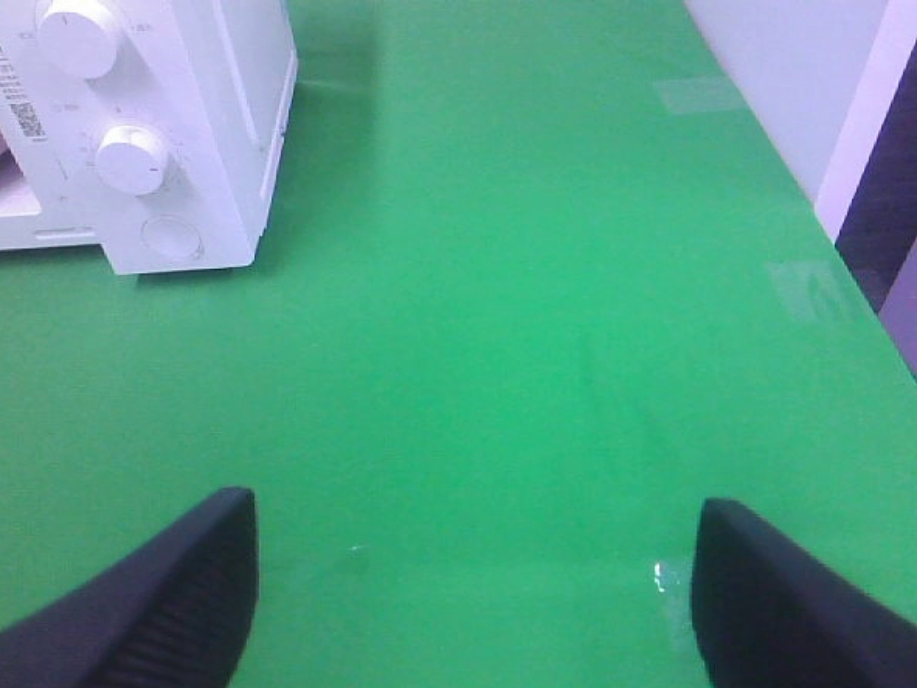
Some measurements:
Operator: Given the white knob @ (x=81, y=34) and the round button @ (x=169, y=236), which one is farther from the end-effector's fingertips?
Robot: The round button.
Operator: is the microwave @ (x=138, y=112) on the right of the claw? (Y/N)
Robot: N.
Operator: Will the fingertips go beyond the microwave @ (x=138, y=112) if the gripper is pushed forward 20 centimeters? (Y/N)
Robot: N.
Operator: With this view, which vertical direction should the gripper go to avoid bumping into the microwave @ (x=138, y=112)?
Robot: Down.
